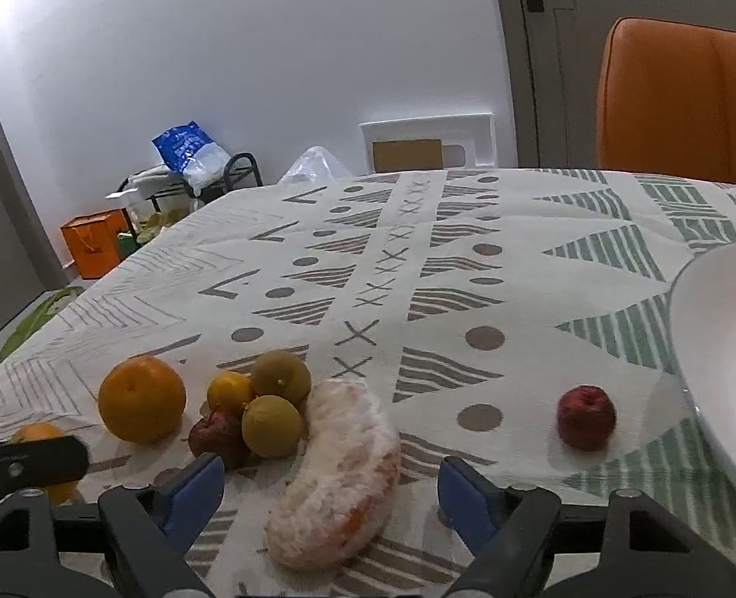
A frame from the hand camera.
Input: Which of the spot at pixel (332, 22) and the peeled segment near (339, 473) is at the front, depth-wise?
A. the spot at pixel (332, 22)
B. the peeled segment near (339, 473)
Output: B.
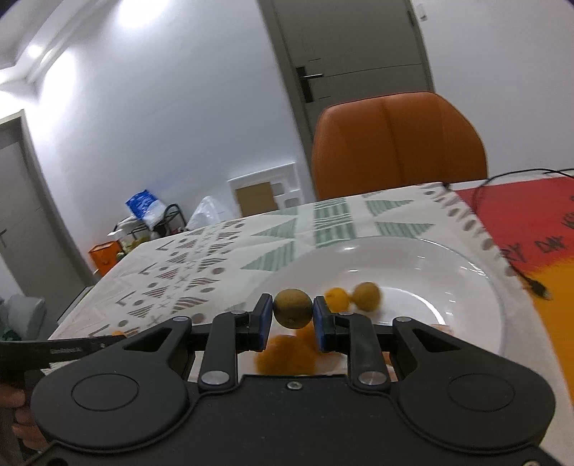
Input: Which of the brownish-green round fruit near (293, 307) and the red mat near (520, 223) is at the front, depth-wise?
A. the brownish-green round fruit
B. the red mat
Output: A.
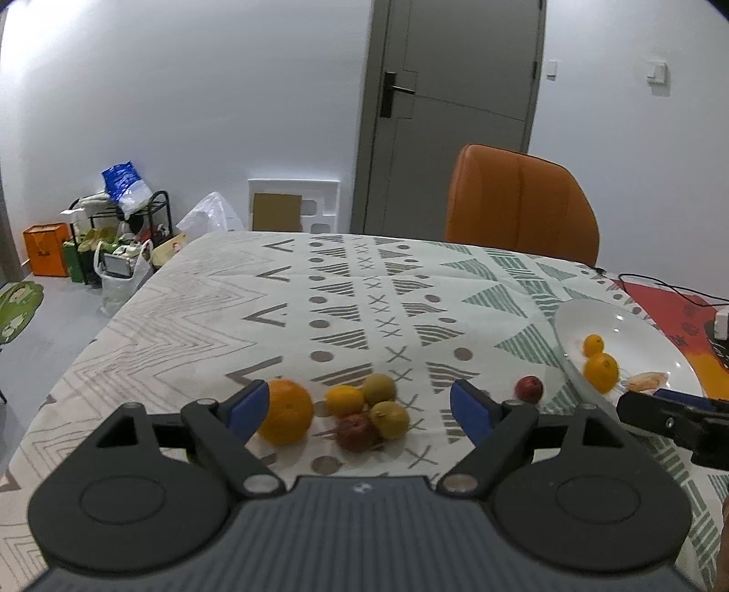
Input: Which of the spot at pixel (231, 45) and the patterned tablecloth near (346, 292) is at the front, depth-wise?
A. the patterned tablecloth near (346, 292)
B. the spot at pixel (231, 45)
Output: A.
